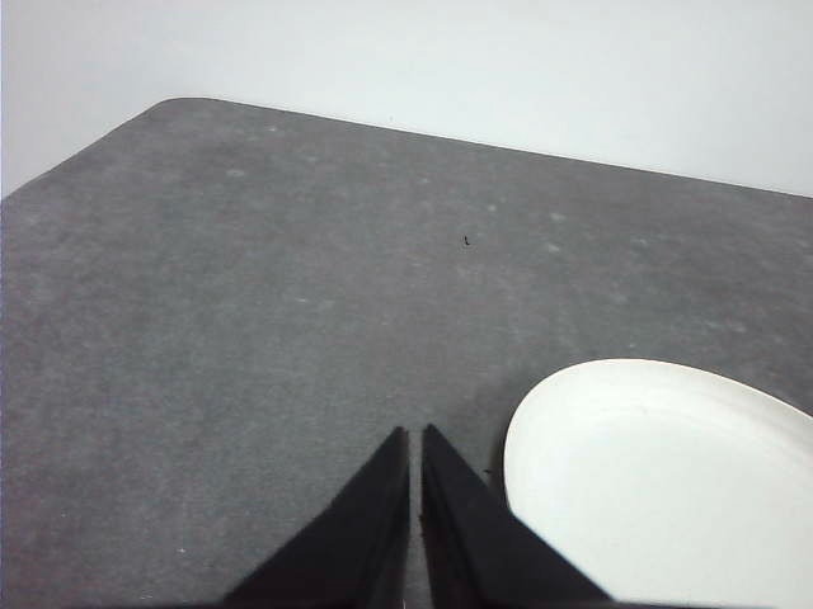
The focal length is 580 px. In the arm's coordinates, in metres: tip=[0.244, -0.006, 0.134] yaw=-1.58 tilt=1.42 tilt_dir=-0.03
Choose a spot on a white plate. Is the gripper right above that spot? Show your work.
White plate: at (661, 482)
Spot straight below the gripper: below the picture
Gap right in the picture ≈ 0.139 m
Gap up in the picture ≈ 0.116 m
Picture right, in the arm's axes = (cos(yaw), sin(yaw)) = (cos(-1.58), sin(-1.58)) = (-0.009, -1.000)
Picture up, in the arm's axes = (-sin(yaw), cos(yaw)) = (1.000, -0.009)
Move = gap right · picture right + gap up · picture up = 0.139 · (-0.009, -1.000) + 0.116 · (1.000, -0.009) = (0.115, -0.140) m
Target = tip + move = (0.244, -0.006) + (0.115, -0.140) = (0.359, -0.146) m
Distance to move = √(0.115² + (-0.140)²) = 0.181 m
Lined up (within 0.02 m)? 0.181 ≥ 0.02, so no
